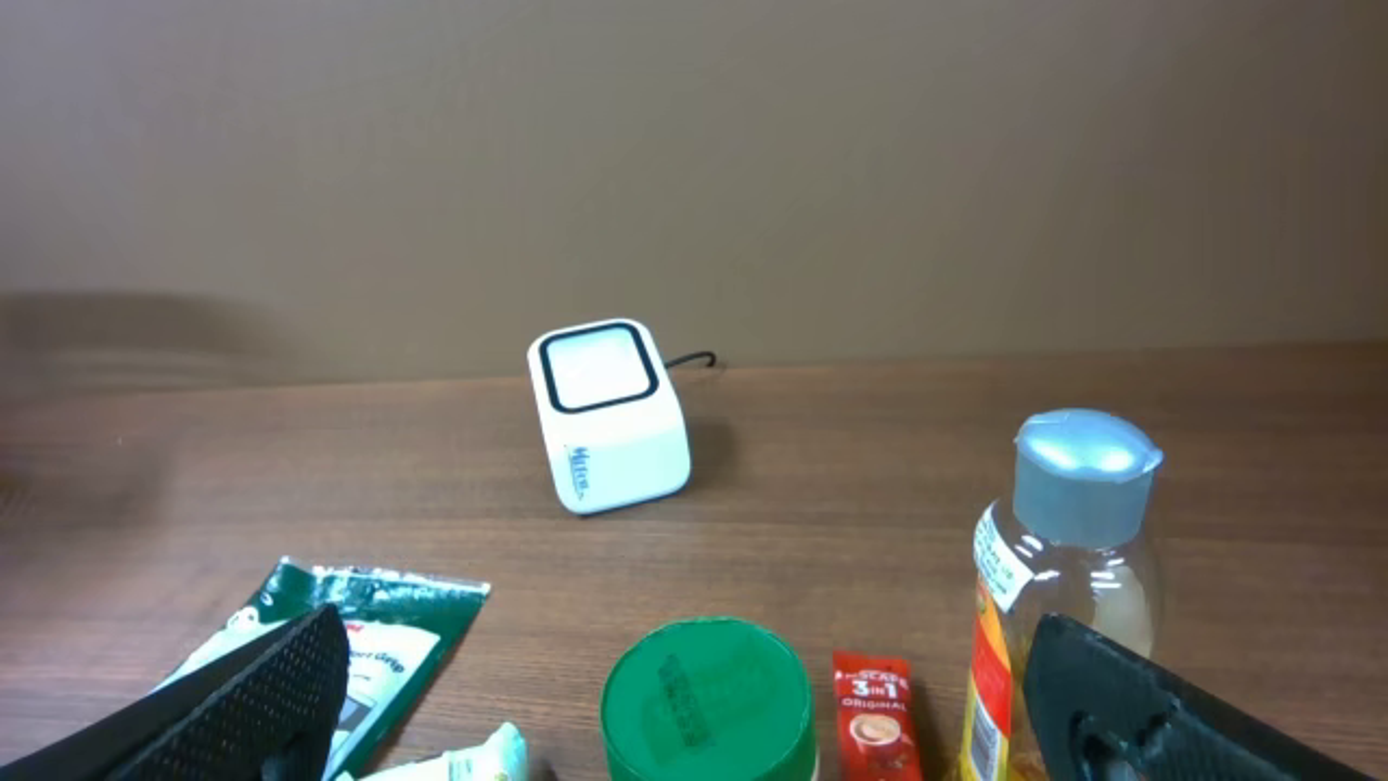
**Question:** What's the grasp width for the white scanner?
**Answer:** 3.3 inches

